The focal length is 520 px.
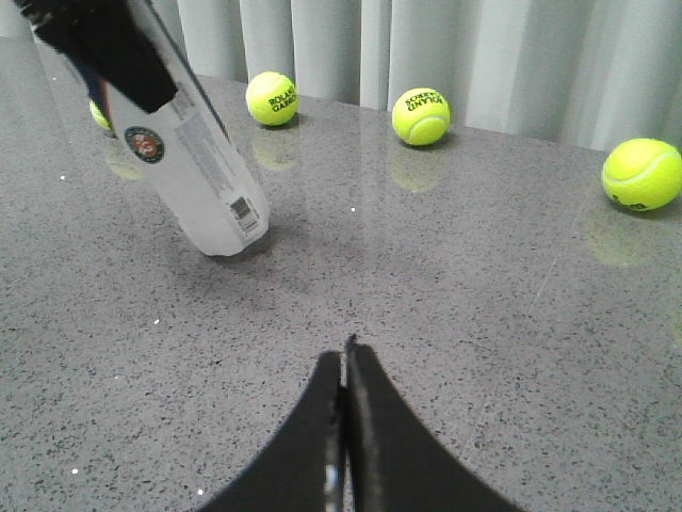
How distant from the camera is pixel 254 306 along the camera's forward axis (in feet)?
1.313

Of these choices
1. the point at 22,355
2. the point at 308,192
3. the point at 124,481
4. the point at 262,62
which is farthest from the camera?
the point at 262,62

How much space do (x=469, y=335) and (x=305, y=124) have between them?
0.418 m

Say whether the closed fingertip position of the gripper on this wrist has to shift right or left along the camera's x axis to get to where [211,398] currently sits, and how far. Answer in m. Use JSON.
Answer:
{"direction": "left", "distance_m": 0.082}

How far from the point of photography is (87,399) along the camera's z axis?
1.087ft

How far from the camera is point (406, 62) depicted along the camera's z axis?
0.697m

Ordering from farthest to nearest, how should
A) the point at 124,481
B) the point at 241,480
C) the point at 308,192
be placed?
the point at 308,192
the point at 124,481
the point at 241,480

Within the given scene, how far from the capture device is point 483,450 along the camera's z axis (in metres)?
0.297

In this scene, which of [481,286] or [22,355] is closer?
[22,355]

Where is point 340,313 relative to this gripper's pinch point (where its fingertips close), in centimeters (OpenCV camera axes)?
(-0.1, 2.0, 27.5)

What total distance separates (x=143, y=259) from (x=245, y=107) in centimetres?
36.7

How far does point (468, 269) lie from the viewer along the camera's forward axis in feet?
1.423

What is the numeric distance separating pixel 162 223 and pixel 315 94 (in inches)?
15.46

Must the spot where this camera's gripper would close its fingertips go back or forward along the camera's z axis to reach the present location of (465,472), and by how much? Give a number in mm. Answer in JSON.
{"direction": "back", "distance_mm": 47}

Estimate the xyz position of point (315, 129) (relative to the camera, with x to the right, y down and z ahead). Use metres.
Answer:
(-0.028, -0.148, 0.683)

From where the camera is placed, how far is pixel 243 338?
0.372 meters

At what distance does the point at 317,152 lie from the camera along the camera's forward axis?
0.629m

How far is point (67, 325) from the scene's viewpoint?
387 millimetres

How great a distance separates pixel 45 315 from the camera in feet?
1.299

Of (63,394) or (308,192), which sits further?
(308,192)

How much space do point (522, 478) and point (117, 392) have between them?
0.246 meters

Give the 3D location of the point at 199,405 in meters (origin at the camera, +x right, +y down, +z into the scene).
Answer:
(-0.085, 0.100, 0.325)

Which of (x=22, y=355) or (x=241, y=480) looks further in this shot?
(x=22, y=355)

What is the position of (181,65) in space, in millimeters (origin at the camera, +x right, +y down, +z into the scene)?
(-103, -117, 348)

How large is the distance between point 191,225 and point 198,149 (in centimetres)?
7.1

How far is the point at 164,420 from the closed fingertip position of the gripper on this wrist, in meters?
0.239

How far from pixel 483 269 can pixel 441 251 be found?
40 mm
